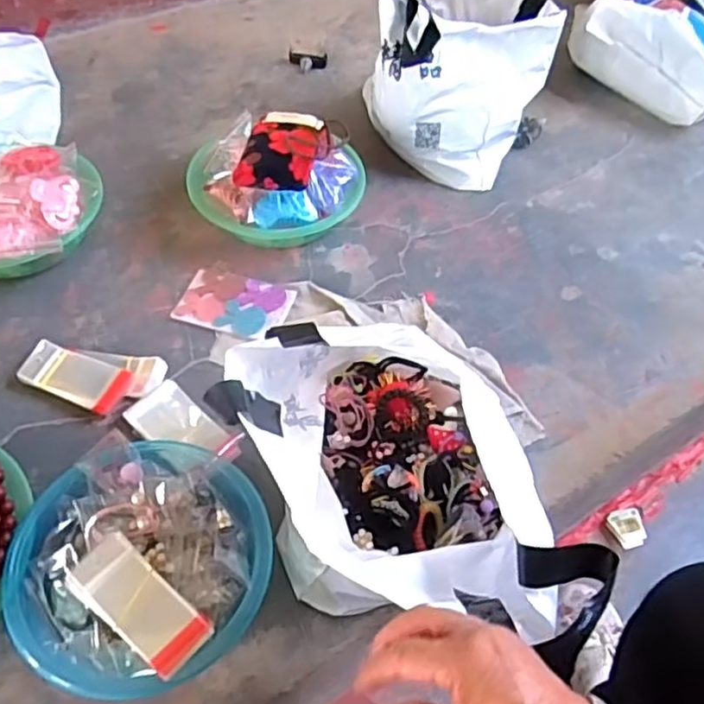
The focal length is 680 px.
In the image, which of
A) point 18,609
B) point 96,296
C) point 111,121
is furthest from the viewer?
point 111,121

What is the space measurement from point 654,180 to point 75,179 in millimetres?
896

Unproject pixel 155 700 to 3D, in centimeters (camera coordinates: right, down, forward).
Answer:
(-17.3, 30.8, 61.2)

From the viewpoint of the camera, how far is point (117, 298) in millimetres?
895

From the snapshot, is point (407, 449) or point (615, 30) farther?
point (615, 30)

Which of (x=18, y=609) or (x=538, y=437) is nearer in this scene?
(x=18, y=609)

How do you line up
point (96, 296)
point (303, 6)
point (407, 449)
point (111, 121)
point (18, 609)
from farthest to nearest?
point (303, 6) → point (111, 121) → point (96, 296) → point (407, 449) → point (18, 609)

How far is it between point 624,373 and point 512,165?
41.6 cm

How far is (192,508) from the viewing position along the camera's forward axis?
2.142ft

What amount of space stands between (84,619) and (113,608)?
2.20 inches

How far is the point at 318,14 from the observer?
4.599 ft

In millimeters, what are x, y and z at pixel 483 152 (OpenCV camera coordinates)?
(206, -313, 1061)

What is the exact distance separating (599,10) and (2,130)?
101.5 cm

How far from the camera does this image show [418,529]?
0.641 meters

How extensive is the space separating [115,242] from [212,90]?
0.404m

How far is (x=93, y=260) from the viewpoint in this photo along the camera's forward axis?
36.51 inches

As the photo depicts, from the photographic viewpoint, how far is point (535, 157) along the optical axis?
1.125 metres

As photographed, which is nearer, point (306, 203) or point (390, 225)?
point (306, 203)

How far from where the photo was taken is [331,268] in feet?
3.125

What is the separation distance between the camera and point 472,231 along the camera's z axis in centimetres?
101.3

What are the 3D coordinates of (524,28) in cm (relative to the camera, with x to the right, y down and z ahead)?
(27.3, -51.1, 106.4)

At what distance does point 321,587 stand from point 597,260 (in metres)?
0.628

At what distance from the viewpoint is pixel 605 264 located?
986mm
